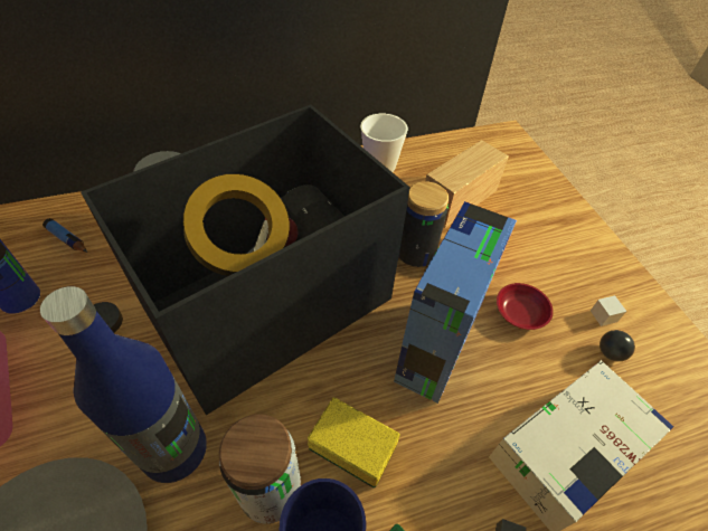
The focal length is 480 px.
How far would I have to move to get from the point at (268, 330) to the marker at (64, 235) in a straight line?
about 41.8 centimeters

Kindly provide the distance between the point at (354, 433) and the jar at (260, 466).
about 15.3 centimeters

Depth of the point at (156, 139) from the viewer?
about 97.6 centimeters

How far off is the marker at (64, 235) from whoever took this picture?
about 75.0 centimeters

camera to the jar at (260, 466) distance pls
about 42.4 centimeters

